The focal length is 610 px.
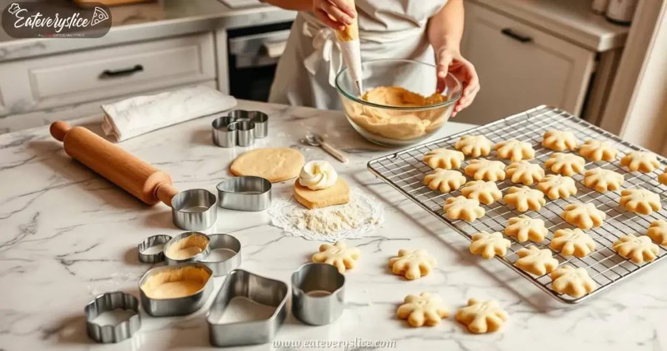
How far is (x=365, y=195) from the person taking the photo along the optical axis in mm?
1144

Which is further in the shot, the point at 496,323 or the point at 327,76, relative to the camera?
the point at 327,76

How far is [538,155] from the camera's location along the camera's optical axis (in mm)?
1288

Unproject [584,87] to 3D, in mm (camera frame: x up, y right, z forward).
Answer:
(284, 813, 1969)

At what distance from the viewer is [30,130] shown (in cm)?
133

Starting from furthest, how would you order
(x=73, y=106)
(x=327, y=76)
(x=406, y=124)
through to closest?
1. (x=73, y=106)
2. (x=327, y=76)
3. (x=406, y=124)

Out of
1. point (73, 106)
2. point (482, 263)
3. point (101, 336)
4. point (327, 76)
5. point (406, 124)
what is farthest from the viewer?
point (73, 106)

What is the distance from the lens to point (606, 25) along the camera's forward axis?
76.5 inches

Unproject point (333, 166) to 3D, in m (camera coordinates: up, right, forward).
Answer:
(0.02, 0.00, 1.24)

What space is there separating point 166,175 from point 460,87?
66cm

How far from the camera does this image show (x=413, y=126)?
1.25 metres

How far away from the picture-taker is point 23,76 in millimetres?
1827

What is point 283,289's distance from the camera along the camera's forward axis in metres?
0.87

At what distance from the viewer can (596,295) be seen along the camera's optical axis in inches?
36.6

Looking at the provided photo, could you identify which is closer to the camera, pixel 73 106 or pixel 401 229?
pixel 401 229

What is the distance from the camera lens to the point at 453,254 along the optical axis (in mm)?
1007

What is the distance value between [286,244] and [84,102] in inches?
48.7

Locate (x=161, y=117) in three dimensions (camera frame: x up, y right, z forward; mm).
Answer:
(127, -378, 1340)

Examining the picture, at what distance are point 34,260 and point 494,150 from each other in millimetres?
901

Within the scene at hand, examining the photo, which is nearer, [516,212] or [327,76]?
[516,212]

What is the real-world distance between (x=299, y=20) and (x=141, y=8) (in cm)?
67

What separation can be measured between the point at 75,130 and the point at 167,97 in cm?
24

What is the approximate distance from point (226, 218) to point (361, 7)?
0.70 meters
